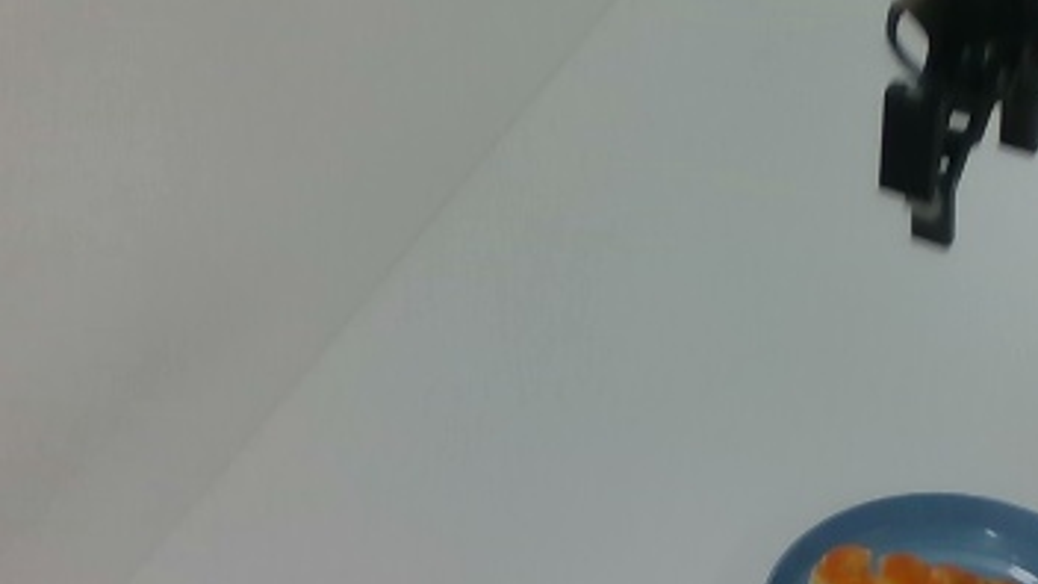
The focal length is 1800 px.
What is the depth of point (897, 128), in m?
0.83
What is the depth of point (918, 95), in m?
0.82
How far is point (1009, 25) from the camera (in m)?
0.81
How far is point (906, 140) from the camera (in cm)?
83.0
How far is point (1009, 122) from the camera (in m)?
0.94
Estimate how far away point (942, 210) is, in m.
0.88
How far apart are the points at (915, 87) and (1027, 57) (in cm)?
7.5
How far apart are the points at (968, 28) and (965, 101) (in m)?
0.04
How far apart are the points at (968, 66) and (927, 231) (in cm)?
8.9
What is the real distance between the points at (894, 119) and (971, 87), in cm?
4.3
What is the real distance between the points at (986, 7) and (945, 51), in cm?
3.2
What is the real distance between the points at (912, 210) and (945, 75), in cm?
7.7
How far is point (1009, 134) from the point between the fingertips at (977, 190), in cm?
4.3
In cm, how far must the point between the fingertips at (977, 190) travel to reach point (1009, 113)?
4.7
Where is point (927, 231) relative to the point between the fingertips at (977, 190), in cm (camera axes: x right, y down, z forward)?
-3.2, 2.3, -4.3
